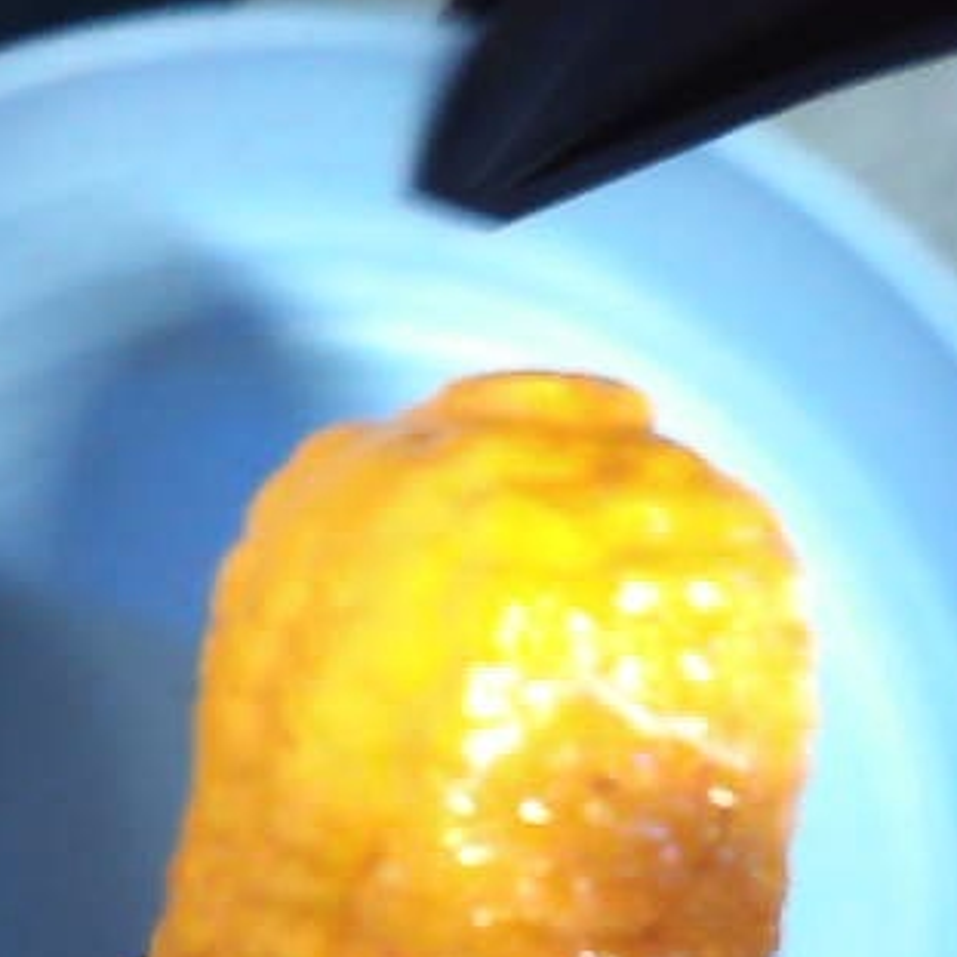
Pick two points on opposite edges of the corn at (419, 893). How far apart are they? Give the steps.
Real size ≈ 4.0 cm
Edge pixels: (177, 859), (775, 943)
Apparent size = √((775 − 177)² + (943 − 859)²) = 604 px
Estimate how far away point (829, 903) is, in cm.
21.6
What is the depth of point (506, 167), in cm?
12.1
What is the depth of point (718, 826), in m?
0.09
